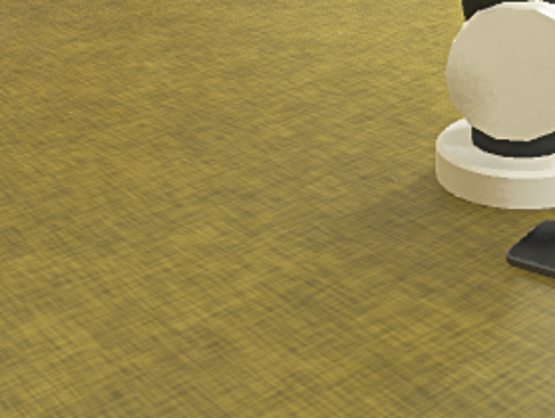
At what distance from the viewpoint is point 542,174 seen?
79.3 centimetres

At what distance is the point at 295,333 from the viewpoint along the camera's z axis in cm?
67.6

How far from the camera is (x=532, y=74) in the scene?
76.7 centimetres

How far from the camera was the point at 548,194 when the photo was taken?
799 mm
